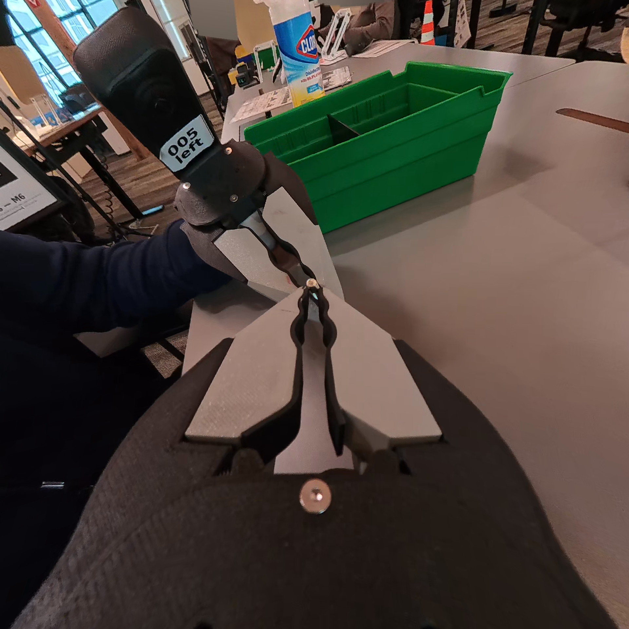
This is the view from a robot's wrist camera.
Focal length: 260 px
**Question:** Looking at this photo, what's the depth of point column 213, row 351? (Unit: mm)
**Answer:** Roughly 90 mm.

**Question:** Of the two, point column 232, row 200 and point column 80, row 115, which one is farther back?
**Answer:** Point column 80, row 115 is further away.

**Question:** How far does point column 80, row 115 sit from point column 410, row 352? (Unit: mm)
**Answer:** Looks like 2941 mm.

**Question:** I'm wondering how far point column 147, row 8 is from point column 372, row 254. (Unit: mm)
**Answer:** The distance is about 6857 mm.

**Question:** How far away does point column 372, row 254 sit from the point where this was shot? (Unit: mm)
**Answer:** I'd say 310 mm.

